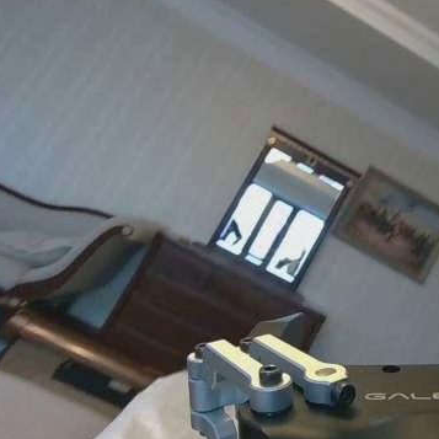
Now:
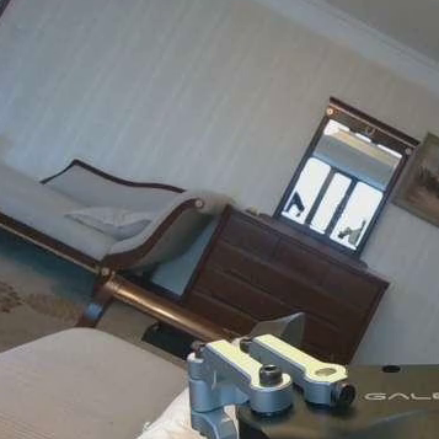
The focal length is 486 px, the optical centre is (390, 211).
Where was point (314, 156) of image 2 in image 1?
[254, 183]
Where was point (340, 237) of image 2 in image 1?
[277, 268]
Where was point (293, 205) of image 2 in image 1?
[230, 233]
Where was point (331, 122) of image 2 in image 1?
[273, 151]
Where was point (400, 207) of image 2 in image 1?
[340, 239]
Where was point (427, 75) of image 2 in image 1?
[370, 109]
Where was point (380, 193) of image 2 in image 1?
[321, 222]
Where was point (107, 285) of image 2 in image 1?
[15, 319]
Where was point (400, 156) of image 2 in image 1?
[341, 188]
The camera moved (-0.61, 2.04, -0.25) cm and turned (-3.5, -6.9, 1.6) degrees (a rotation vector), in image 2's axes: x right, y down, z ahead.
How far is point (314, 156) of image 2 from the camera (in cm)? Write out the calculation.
In image 1: (254, 183)
Lens distortion: small
With the camera's turn undone = (254, 183) rotated by (3.5, 6.9, -1.6) degrees = (314, 157)
Parallax in y = 157 - 156 = 1 px, too small to triangulate
Depth ≈ 365.3 cm
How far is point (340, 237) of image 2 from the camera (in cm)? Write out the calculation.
In image 1: (277, 268)
Lens distortion: small
With the camera's turn undone = (277, 268) rotated by (3.5, 6.9, -1.6) degrees = (339, 239)
Parallax in y = 239 - 237 = 2 px, too small to triangulate
Depth ≈ 366.4 cm
